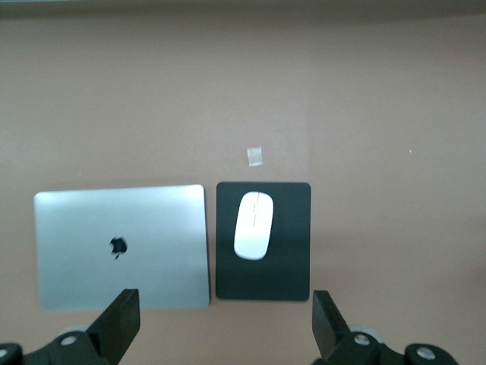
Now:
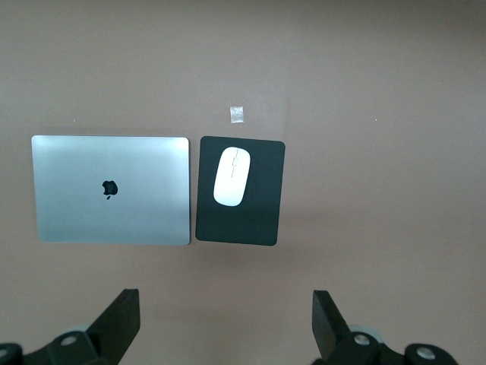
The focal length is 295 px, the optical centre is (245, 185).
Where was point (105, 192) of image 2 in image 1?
[114, 251]
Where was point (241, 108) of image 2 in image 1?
[259, 149]
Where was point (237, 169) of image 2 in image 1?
[259, 216]
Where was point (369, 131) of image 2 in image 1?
[404, 164]
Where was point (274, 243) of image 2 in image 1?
[307, 298]
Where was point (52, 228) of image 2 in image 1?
[56, 295]
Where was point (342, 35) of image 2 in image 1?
[362, 64]
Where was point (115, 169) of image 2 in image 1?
[124, 225]
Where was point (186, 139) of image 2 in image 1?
[201, 186]
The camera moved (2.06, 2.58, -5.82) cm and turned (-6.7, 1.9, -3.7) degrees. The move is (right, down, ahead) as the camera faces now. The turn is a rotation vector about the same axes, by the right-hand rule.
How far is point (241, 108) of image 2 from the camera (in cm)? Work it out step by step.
Same point in image 1: (259, 149)
Lens distortion: small
With the camera's turn undone = (259, 149) rotated by (6.7, -1.9, 3.7) degrees = (253, 114)
Shift in x = 253 - 241 = 12 px
Pixels from centre = 253 - 245 = 8 px
Depth = (focal length * move right - pixels from centre * move ahead) / shift = (295 * 2.06 - 8 * (-5.82)) / 12 = (607.7 - (-46.56)) / 12 = 654.26 / 12 = 54.5 cm
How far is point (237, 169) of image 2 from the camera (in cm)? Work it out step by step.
Same point in image 1: (259, 216)
Lens distortion: small
With the camera's turn undone = (259, 216) rotated by (6.7, -1.9, 3.7) degrees = (248, 182)
Shift in y = 182 - 169 = 13 px
Pixels from centre = 182 - 185 = -3 px
Depth = (focal length * move down - pixels from centre * move ahead) / shift = (295 * 2.58 - (-3) * (-5.82)) / 13 = (761.1 - 17.46) / 13 = 743.64 / 13 = 57.2 cm
